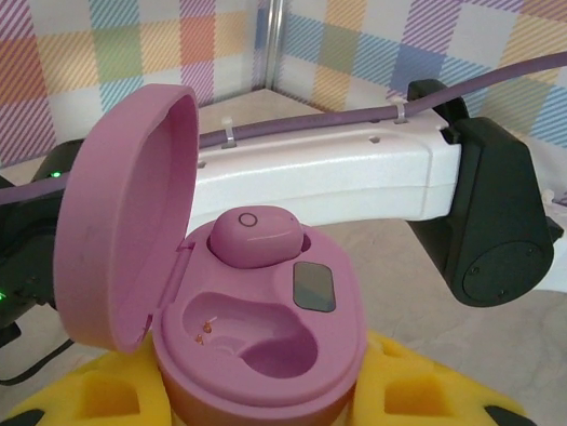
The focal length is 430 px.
farther from camera (the spot at [407, 405] vs the spot at [526, 3]): the spot at [526, 3]
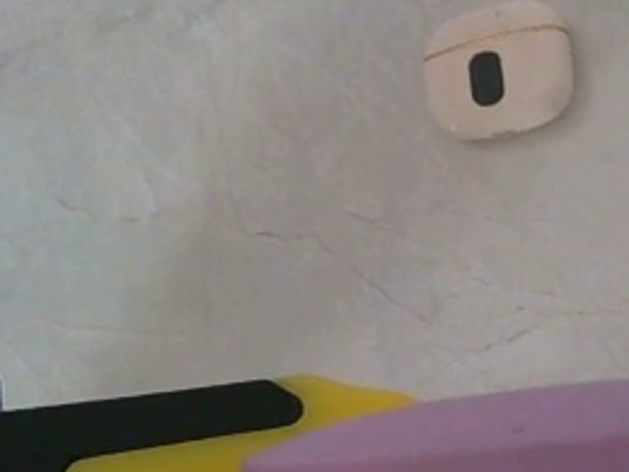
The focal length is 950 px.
farther from camera (the cream-white earbud at [499, 66] vs the purple charging case at [584, 461]): the cream-white earbud
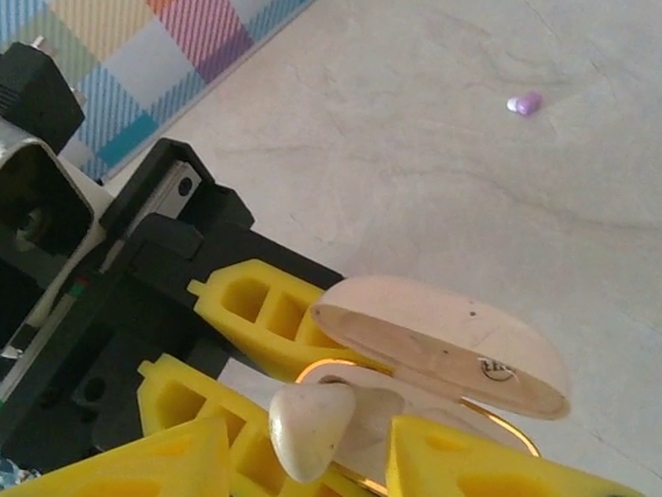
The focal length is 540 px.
farther from camera (the spot at [346, 91] vs the light purple earbud at [526, 104]): the spot at [346, 91]
